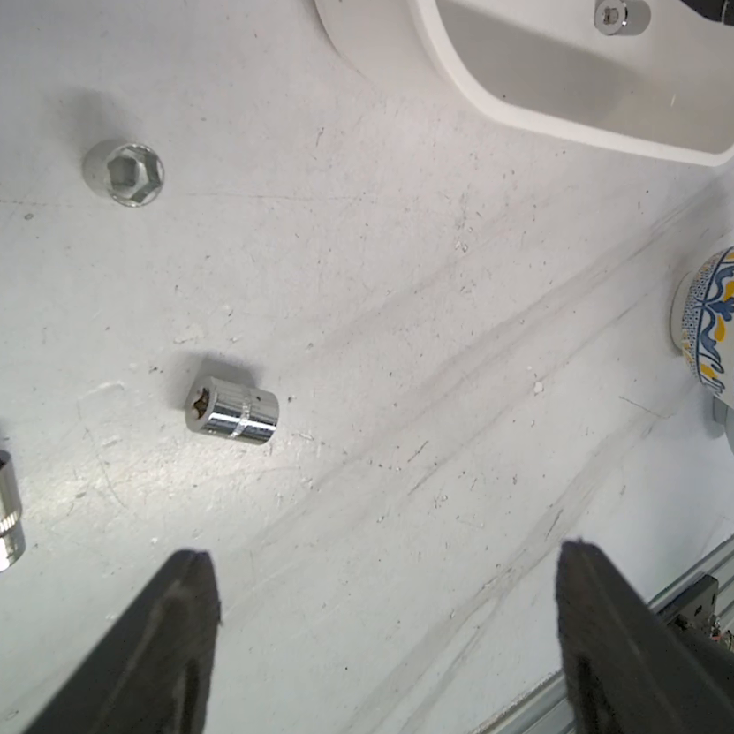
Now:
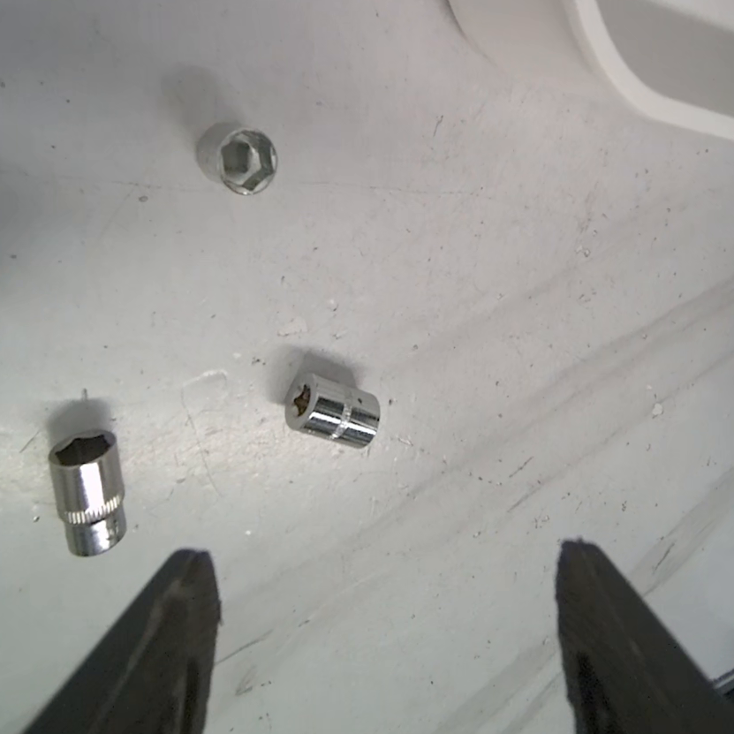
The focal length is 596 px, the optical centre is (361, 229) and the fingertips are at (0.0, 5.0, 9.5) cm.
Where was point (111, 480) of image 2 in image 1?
[7, 499]
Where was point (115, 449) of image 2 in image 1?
[9, 467]
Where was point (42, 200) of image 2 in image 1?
out of view
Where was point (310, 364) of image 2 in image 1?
[208, 368]
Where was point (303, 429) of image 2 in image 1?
[203, 431]
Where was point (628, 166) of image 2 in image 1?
[496, 168]
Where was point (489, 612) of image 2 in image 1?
[397, 593]
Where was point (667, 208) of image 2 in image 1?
[533, 205]
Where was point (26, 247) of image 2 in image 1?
out of view
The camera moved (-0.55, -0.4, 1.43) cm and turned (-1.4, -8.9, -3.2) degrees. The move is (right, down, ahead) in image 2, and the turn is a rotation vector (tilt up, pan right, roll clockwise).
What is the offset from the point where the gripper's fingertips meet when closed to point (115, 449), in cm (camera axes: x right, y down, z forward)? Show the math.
Same point in image 1: (9, 467)
Lens distortion: small
Corrected for the turn = (9, 467) rotated by (1.4, 8.9, 3.2) degrees = (116, 417)
Disparity in y = 417 - 449 = -32 px
Pixels from centre = 417 - 229 = 188 px
Depth = (focal length * move down - pixels from centre * move ahead) / disparity = (596 * (-0.4) - 188 * 1.43) / (-32) = (-238.4 - 268.84) / (-32) = -507.24 / (-32) = 15.9 cm
Right of the camera ≈ -6.6 cm
Down from the camera ≈ 5.5 cm
From the fingertips = (right, down, depth) - fingertips = (-6.6, 5.5, 15.9) - (0.0, 5.0, 9.5) = (-6.6, 0.5, 6.4) cm
If I closed now, would that point be between the fingertips? no
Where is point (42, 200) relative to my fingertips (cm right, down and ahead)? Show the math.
Same point in image 1: out of view, so can't triangulate
Estimated depth ≈ 14.1 cm
Right of the camera = (x - centre x) * depth / focal length = (42 - 361) * 14.1 / 596 = -7.5 cm
Down from the camera = (y - centre y) * depth / focal length = (200 - 229) * 14.1 / 596 = -0.7 cm
From the fingertips = (right, down, depth) - fingertips = (-7.5, -0.7, 14.1) - (0.0, 5.0, 9.5) = (-7.5, -5.7, 4.6) cm
If I closed now, would that point be between the fingertips? no
